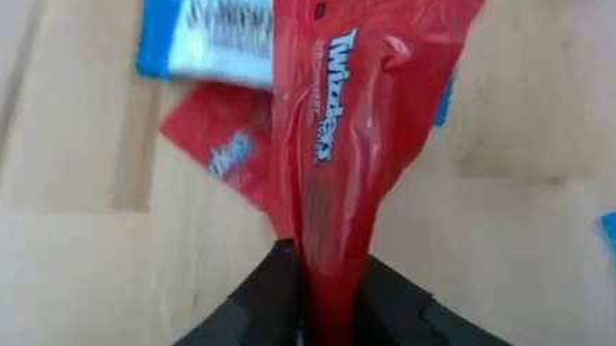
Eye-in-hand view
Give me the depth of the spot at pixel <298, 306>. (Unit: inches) 3.4in.
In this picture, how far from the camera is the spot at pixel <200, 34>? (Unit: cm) 12.8cm.
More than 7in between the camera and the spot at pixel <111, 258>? No.
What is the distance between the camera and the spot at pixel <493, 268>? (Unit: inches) 5.0in.
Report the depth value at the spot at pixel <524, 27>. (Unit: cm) 16.1cm.
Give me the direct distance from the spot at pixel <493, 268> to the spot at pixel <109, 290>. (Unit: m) 0.103m.
